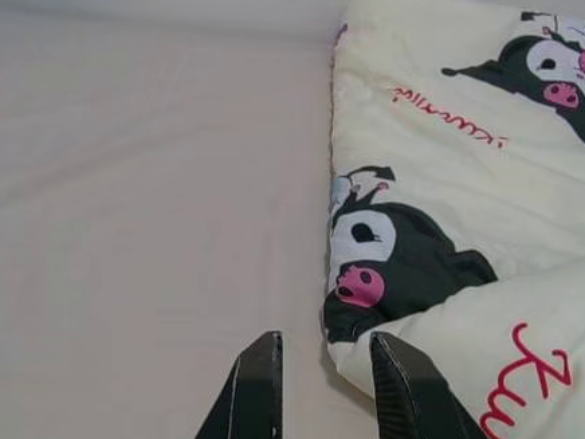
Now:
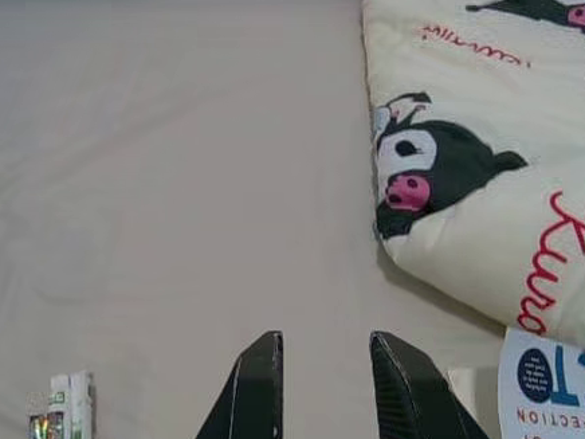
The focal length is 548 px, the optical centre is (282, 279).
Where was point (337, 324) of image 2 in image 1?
hidden
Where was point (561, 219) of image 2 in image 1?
[523, 356]
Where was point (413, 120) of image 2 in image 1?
[374, 199]
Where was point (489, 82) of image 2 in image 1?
[458, 161]
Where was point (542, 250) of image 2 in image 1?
[500, 389]
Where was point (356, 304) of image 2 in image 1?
[291, 412]
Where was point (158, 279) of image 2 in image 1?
[69, 364]
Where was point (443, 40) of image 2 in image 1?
[414, 106]
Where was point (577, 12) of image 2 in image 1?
[553, 89]
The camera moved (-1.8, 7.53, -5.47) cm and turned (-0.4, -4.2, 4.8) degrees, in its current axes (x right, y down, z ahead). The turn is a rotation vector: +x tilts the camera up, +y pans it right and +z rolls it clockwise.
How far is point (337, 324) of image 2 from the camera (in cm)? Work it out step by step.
In image 1: hidden, so can't triangulate
Depth by eye ≈ 45.9 cm
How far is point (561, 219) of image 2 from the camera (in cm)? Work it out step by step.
In image 1: (523, 356)
Lens distortion: small
Without the rotation = (523, 356) rotated by (0.4, 4.2, -4.8) degrees = (578, 332)
Shift in y = 332 - 219 = 113 px
Pixels from centre = 332 - 279 = 53 px
Depth = (focal length * move down - pixels from centre * move ahead) / shift = (548 * 7.53 - 53 * (-5.47)) / 113 = (4126.44 - (-289.91)) / 113 = 4416.35 / 113 = 39.1 cm
